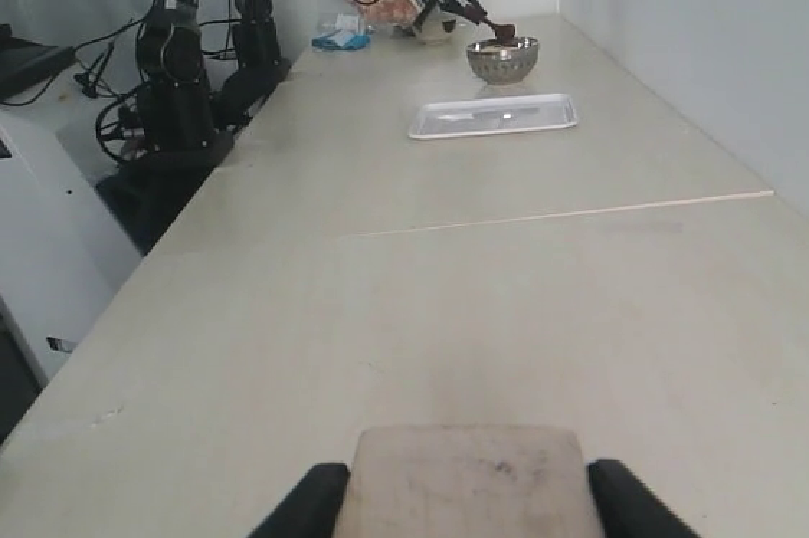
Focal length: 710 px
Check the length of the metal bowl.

5.0in

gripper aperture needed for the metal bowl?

3.1in

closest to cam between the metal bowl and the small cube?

the small cube

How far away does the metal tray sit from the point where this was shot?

45.5in

